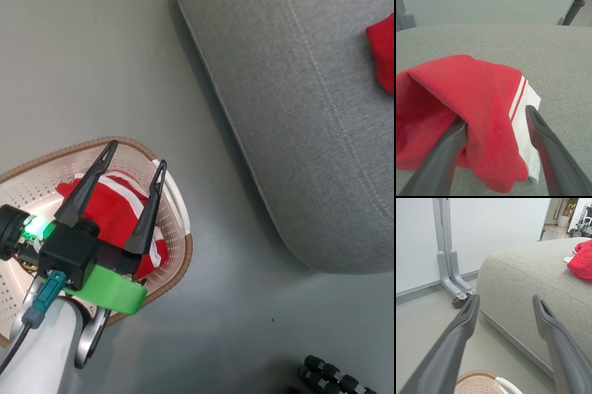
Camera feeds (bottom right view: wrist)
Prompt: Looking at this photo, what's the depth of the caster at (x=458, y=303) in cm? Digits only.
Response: 67.7

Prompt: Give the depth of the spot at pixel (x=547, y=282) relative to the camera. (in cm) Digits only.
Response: 32.9

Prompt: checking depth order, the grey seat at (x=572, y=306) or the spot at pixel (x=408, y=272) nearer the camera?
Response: grey seat at (x=572, y=306)

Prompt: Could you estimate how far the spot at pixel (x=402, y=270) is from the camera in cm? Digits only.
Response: 59.3

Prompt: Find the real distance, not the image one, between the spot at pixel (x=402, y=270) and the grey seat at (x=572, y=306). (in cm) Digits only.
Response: 66.6

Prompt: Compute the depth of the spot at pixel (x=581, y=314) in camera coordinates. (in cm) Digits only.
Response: 27.5

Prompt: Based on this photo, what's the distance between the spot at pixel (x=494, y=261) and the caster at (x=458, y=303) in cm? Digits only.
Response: 33.5

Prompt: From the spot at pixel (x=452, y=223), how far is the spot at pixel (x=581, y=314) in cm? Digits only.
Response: 66.3

